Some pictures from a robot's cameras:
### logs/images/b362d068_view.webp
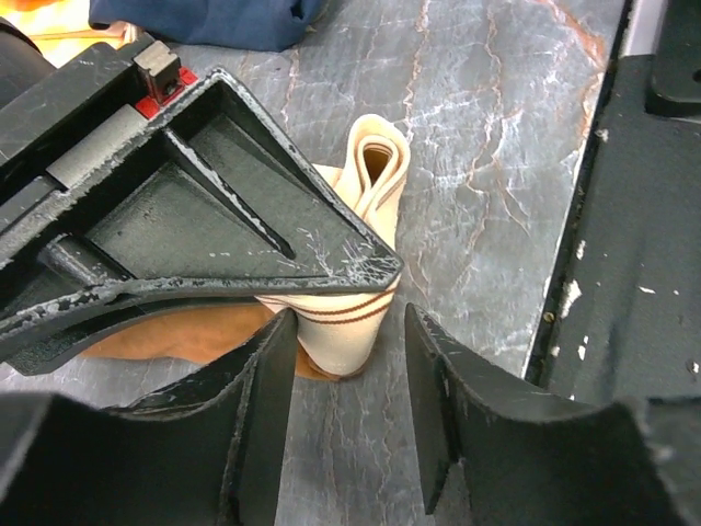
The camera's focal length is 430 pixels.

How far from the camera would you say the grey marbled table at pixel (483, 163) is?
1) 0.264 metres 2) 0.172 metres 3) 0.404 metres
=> 2)
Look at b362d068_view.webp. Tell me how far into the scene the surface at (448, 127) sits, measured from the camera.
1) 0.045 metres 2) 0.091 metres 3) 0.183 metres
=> 3)
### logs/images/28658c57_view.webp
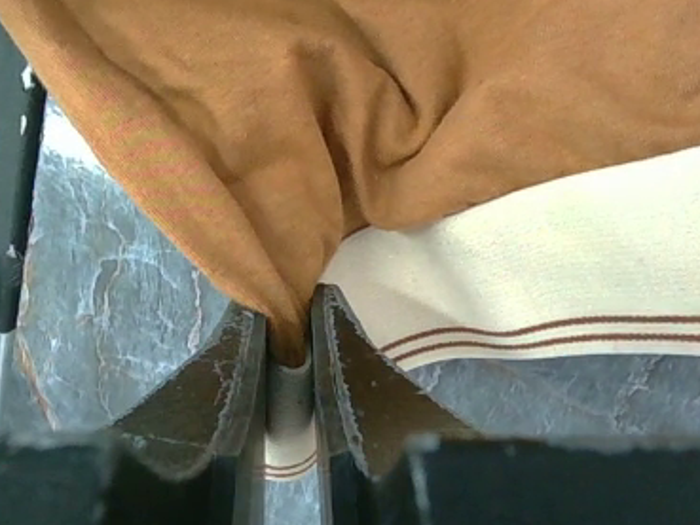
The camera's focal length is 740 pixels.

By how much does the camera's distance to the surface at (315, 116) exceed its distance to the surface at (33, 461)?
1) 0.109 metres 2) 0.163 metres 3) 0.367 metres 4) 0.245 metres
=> 1)
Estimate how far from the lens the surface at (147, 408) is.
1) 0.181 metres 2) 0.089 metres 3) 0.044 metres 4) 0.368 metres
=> 2)
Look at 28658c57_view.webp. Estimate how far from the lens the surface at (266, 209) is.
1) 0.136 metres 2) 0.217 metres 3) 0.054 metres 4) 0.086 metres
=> 1)
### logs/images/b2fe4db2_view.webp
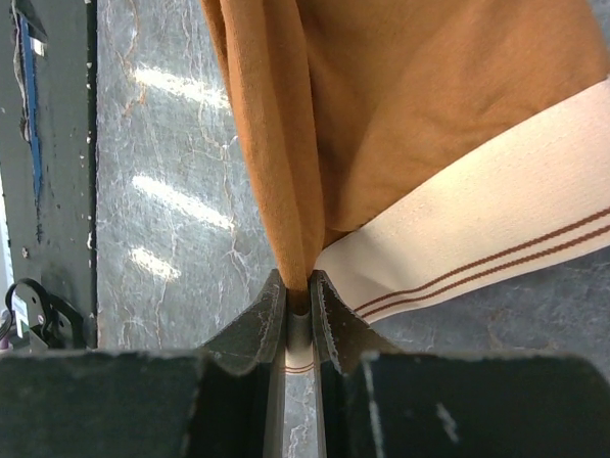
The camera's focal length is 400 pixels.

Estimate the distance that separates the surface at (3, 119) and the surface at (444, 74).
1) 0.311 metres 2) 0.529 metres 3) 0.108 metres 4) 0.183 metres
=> 1)
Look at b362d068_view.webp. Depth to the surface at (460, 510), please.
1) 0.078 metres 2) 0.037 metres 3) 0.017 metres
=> 1)
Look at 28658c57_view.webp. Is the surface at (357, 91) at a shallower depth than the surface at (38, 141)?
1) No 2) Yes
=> 2)
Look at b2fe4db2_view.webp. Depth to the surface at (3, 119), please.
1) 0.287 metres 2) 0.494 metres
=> 1)
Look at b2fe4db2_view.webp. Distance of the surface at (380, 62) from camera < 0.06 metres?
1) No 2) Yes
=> 1)
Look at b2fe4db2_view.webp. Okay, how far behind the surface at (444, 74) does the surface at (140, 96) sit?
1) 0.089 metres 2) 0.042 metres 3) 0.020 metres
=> 1)
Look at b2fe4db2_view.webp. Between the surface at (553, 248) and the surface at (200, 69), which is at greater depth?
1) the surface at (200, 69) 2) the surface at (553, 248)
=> 1)
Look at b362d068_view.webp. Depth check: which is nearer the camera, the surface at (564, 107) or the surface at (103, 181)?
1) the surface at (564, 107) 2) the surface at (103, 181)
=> 2)
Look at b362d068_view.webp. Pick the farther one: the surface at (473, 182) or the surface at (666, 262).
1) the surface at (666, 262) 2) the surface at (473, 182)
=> 2)
